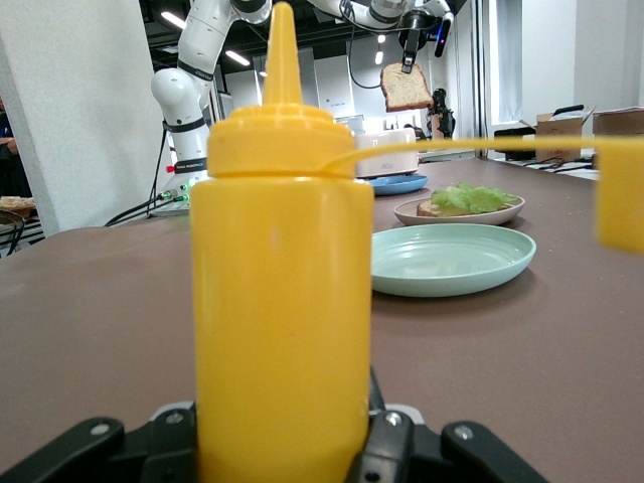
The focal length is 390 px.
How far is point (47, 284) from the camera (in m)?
0.557
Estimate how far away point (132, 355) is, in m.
0.312
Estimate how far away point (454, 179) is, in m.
1.104
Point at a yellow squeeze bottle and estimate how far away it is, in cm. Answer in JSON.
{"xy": [280, 218], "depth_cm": 8.8}
